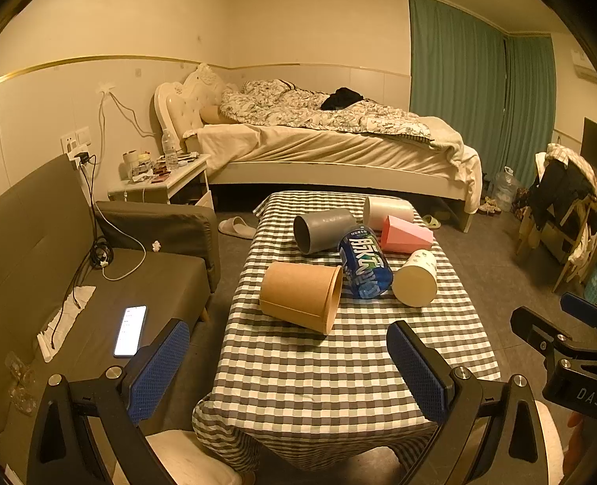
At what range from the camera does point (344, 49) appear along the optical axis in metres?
2.027

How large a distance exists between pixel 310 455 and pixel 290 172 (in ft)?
4.425

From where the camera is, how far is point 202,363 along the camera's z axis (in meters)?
0.706

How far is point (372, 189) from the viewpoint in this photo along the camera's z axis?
156.0 cm

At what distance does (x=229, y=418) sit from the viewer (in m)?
0.202

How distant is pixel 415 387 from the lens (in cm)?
7.5

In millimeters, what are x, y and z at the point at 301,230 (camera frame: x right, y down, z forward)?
(5, -22, 444)

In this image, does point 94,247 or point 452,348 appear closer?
point 452,348

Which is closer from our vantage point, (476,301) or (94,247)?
(94,247)

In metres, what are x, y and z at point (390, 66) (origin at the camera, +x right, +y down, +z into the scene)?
(1.074, -2.015, 2.080)

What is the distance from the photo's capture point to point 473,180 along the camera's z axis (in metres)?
1.250

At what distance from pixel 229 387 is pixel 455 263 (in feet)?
4.632

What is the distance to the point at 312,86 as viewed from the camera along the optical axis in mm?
2322

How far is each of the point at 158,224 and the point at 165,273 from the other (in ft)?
0.620

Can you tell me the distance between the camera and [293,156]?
1.350 m

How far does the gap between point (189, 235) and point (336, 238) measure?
537 mm

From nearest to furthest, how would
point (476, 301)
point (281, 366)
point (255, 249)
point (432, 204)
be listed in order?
point (281, 366)
point (255, 249)
point (476, 301)
point (432, 204)

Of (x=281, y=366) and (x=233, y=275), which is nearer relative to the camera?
(x=281, y=366)

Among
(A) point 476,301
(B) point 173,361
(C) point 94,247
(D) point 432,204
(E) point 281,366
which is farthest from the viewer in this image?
(D) point 432,204

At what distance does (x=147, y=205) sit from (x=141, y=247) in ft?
0.535

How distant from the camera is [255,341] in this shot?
28.6cm

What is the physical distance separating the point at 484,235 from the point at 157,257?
209.7cm

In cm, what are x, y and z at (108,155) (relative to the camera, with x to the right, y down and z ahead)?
(-92.5, -44.5, 86.2)
